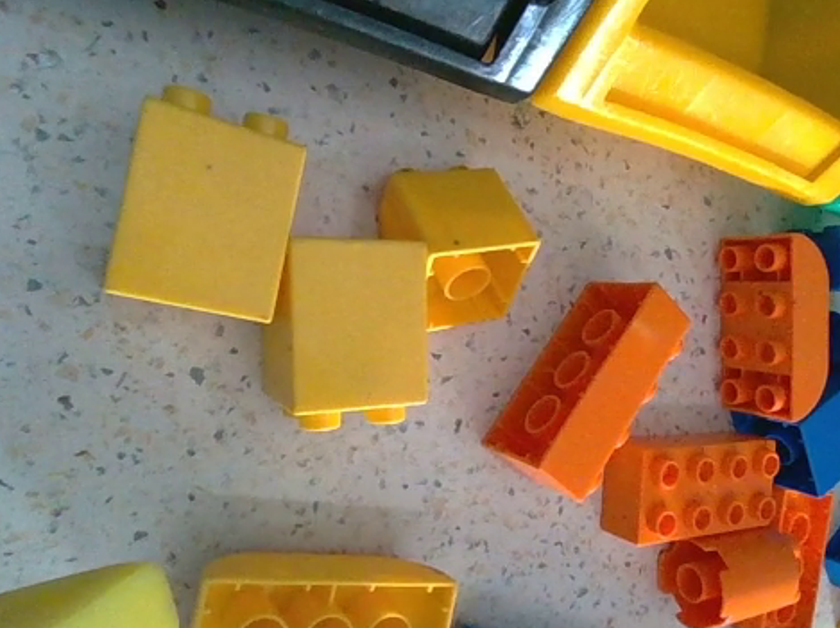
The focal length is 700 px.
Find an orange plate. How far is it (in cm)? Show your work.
Pixel: (672, 489)
Opposite edges: (687, 437), (694, 535)
Apparent span = sqrt((694 - 687)^2 + (535 - 437)^2) = 98 px
Physical span ≈ 3.2 cm
Distance = focal length * physical span / apparent span = 700 * 3.2 / 98 = 22.9 cm
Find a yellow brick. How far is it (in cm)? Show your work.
Pixel: (214, 185)
Opposite edges: (186, 307), (226, 122)
Apparent span = sqrt((226 - 186)^2 + (307 - 122)^2) = 189 px
Physical span ≈ 3.8 cm
Distance = focal length * physical span / apparent span = 700 * 3.8 / 189 = 14.1 cm
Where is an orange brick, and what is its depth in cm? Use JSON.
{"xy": [568, 417], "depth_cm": 18.8}
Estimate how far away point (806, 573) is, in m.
0.28
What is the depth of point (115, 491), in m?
0.16
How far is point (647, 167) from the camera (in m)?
0.23
